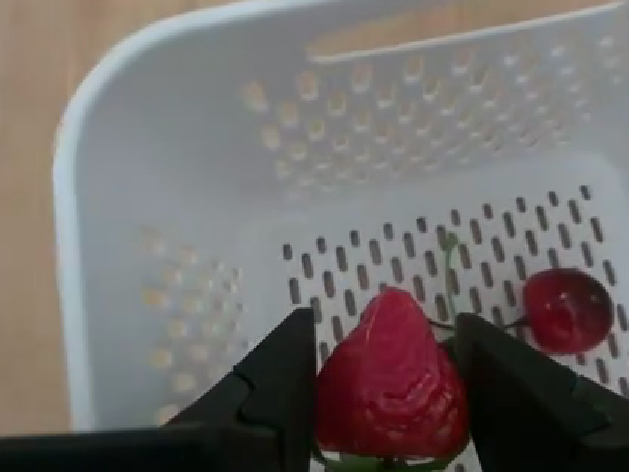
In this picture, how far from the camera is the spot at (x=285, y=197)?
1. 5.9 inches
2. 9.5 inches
1
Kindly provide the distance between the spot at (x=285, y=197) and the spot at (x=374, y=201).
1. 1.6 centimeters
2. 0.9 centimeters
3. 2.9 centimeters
3
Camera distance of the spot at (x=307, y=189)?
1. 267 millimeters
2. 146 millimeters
2
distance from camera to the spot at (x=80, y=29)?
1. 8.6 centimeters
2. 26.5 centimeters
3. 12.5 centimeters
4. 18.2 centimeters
4
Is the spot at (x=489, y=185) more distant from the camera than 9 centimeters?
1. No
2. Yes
2
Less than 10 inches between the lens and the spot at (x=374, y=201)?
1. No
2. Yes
2
